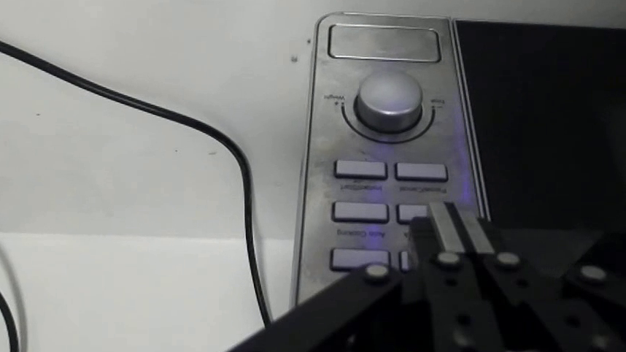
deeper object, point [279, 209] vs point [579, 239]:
point [279, 209]
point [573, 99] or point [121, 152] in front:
point [573, 99]
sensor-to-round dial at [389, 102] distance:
9.0 inches
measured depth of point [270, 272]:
20.4 inches
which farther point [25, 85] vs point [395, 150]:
point [25, 85]
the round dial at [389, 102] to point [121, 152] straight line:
10.9 inches
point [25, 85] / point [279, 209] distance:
8.9 inches
